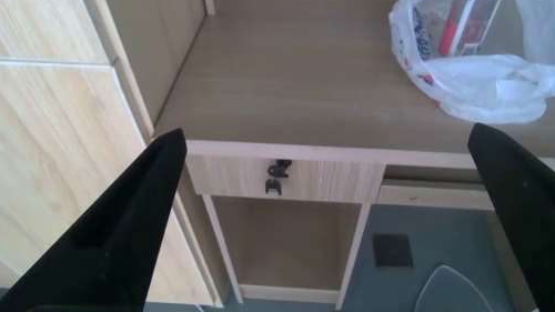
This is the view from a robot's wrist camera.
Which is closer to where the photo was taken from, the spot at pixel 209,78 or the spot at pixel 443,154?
The spot at pixel 443,154.
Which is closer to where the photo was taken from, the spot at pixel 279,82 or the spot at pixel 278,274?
The spot at pixel 279,82.
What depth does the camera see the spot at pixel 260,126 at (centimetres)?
50.8 cm.
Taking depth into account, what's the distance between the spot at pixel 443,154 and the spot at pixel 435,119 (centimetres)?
6.2 cm.
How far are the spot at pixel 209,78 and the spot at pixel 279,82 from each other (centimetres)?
11.0 cm.
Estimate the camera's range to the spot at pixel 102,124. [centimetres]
44.6 cm.
